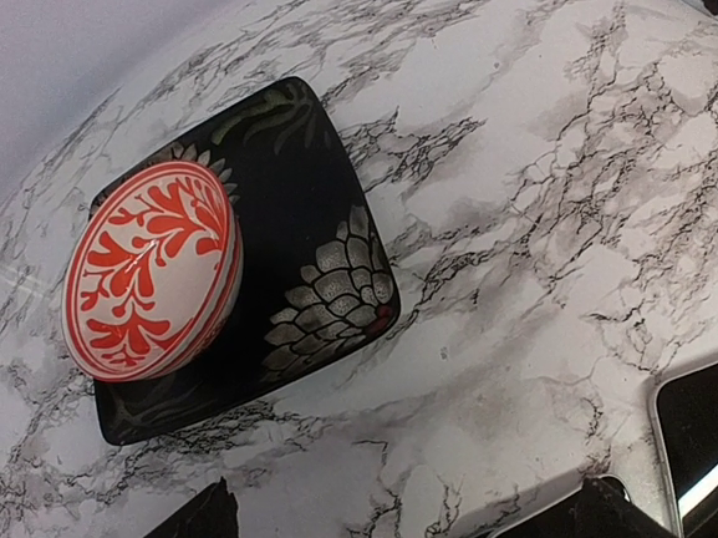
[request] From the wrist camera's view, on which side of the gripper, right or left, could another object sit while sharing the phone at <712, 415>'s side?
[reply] right
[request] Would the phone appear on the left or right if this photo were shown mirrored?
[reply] left
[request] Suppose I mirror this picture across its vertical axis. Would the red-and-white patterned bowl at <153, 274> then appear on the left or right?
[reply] right
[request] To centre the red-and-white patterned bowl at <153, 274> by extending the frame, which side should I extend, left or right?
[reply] left
